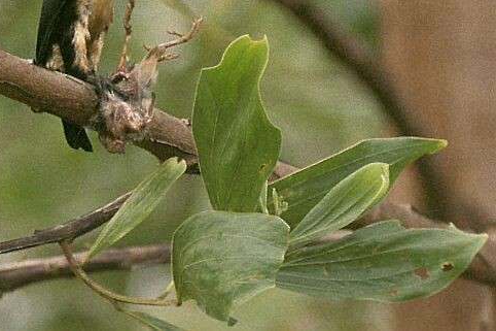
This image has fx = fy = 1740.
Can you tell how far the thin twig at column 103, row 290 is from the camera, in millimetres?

1072 millimetres

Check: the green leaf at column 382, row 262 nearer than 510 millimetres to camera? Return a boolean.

false

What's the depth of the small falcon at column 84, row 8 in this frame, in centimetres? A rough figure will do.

124 centimetres

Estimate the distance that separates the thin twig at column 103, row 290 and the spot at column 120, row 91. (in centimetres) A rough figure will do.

12 centimetres

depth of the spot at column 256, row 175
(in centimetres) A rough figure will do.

107 centimetres

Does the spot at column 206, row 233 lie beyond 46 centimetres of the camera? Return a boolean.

true

